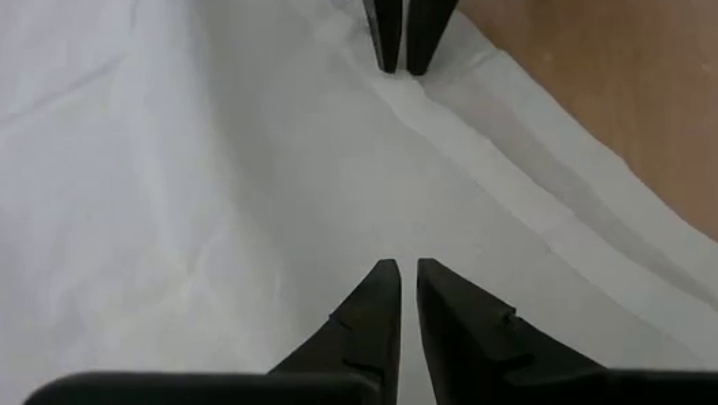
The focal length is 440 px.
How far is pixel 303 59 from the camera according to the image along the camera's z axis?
19.1 centimetres

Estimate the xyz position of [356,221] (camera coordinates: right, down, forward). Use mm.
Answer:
(-1, 7, 154)

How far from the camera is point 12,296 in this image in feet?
0.544

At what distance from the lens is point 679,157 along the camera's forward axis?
0.474ft

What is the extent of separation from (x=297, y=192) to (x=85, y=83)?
0.127 metres

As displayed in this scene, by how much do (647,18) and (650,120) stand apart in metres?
0.048

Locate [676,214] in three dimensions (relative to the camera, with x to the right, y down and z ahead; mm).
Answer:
(100, 4, 137)

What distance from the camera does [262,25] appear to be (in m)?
0.204

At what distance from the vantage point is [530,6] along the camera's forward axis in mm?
182

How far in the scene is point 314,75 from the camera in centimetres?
18.6

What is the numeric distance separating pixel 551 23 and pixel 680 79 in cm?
5.1

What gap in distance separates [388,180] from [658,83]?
0.104 m

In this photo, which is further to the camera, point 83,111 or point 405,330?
point 83,111

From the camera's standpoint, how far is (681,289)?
0.127 metres

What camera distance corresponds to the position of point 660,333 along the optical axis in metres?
0.123

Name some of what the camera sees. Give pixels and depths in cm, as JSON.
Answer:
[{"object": "napkin", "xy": [170, 165], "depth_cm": 17.9}]

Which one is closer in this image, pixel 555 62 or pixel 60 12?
pixel 555 62

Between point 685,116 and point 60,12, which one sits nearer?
point 685,116
